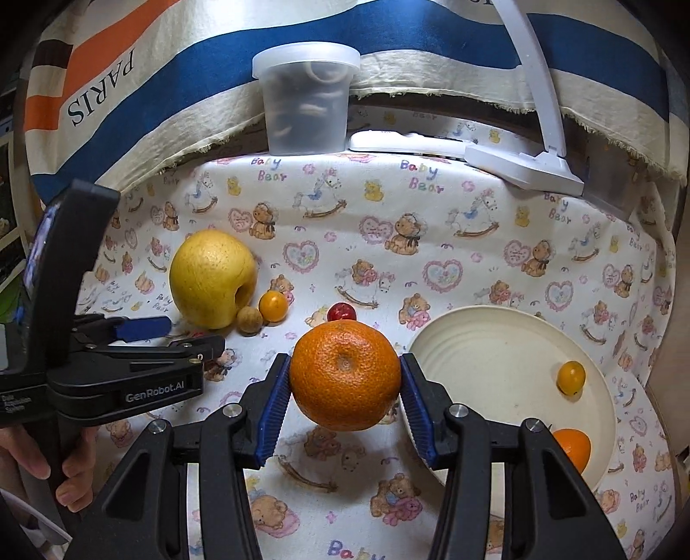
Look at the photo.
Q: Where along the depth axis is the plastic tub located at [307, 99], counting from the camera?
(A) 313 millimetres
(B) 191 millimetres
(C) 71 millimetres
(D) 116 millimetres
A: (B) 191 millimetres
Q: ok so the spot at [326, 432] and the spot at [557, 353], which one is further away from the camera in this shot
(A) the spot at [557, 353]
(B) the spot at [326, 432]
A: (A) the spot at [557, 353]
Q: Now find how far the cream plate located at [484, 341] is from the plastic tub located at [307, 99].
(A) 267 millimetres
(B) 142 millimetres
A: (A) 267 millimetres
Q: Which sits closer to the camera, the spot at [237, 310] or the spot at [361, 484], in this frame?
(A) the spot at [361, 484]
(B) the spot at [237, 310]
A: (A) the spot at [361, 484]
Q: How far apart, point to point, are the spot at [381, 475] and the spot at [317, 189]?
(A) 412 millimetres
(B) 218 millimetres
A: (B) 218 millimetres
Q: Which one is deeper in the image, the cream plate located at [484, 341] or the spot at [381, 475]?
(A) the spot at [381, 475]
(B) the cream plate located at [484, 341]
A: (B) the cream plate located at [484, 341]
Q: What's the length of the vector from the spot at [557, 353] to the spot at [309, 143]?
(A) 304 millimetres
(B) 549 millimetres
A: (A) 304 millimetres
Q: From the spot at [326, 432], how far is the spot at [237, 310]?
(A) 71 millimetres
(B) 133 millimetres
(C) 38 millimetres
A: (B) 133 millimetres
